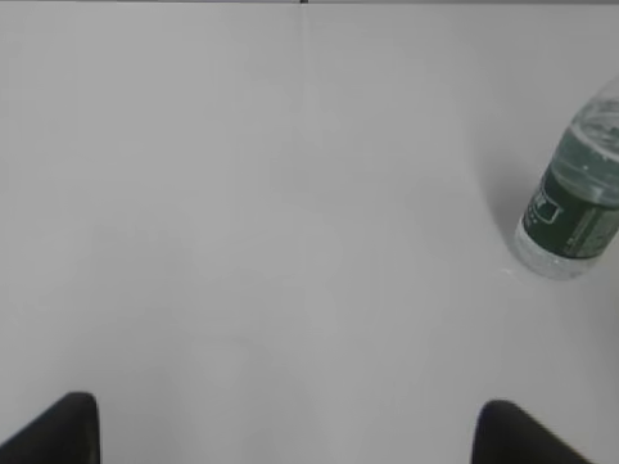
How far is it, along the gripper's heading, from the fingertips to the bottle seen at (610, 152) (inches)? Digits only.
10.3
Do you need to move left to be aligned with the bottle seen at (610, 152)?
Nope
